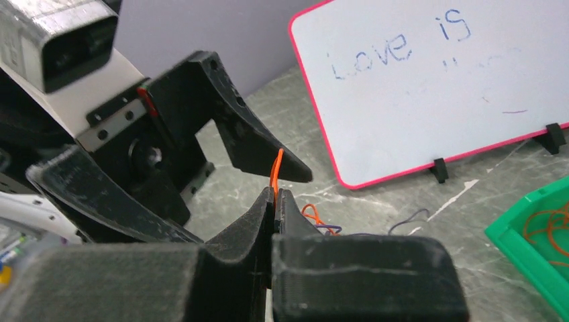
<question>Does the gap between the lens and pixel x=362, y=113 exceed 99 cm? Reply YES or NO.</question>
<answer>NO.</answer>
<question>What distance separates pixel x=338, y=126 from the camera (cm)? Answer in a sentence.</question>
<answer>Its depth is about 46.3 cm.</answer>
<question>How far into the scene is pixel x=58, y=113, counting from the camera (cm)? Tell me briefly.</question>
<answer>15.0 cm or so.</answer>
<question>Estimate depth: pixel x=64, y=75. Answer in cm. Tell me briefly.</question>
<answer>Approximately 14.4 cm.</answer>
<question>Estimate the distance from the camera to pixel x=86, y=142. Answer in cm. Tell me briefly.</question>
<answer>Looks like 15.6 cm.</answer>
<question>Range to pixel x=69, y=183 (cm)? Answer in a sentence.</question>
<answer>That's 13.1 cm.</answer>
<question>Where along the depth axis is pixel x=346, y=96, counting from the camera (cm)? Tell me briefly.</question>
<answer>Around 45.7 cm.</answer>
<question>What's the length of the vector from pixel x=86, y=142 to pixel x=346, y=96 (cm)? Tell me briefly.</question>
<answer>Approximately 37.2 cm.</answer>
